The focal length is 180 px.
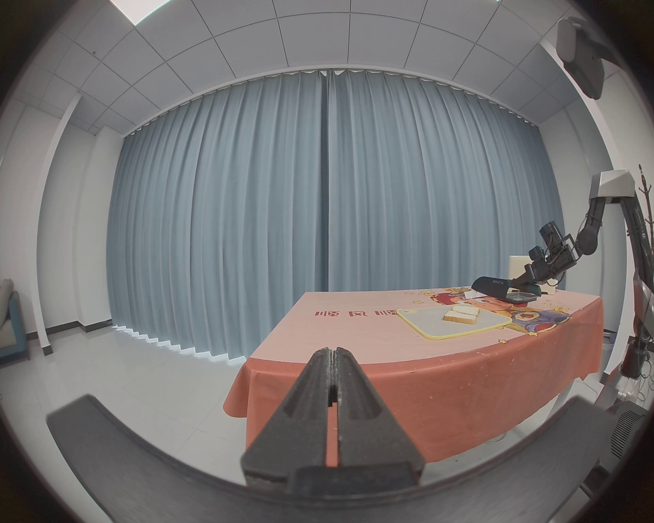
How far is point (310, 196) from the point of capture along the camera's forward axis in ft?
3.62

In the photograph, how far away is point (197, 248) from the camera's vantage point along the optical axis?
114.8 cm

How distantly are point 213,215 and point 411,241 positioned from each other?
1.37 m

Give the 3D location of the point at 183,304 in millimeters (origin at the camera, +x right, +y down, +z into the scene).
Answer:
(-1177, 372, 1191)

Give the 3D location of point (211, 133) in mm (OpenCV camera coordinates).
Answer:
(-938, -1037, 1099)

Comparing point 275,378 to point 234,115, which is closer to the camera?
point 275,378

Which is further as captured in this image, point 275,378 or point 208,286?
point 208,286

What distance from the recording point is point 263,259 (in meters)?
1.12

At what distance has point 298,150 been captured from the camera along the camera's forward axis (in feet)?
3.54

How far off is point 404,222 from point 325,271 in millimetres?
597

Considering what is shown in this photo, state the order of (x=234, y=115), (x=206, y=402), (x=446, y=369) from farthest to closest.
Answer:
(x=234, y=115) → (x=206, y=402) → (x=446, y=369)

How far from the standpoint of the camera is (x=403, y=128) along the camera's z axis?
1037 mm

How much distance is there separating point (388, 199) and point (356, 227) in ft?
0.91

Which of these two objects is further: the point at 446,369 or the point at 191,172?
the point at 191,172

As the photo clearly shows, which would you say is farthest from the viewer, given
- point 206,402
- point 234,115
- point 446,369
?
point 234,115

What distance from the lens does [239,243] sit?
44.14 inches

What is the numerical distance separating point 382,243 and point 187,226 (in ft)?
4.70

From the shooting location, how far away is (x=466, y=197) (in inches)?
41.75

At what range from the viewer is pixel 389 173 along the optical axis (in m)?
1.05

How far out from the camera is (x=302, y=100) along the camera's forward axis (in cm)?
106.7

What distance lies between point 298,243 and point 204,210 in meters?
0.78

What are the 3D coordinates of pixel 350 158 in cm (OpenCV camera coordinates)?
(16.2, -67.2, 106.7)

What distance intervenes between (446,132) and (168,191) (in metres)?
2.32
